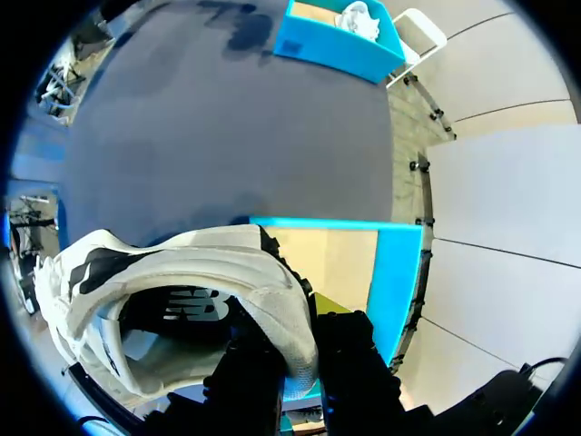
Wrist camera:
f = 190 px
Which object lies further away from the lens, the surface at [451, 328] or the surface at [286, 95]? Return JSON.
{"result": "surface at [451, 328]"}

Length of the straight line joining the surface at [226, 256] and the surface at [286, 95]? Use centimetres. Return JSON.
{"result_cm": 39.9}

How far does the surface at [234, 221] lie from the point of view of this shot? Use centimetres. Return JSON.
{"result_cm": 35.1}

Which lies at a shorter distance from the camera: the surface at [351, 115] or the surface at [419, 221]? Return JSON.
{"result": "surface at [351, 115]"}

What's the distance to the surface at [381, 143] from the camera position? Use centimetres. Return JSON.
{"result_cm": 43.1}

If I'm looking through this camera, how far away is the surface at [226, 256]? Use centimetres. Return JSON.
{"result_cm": 9.1}

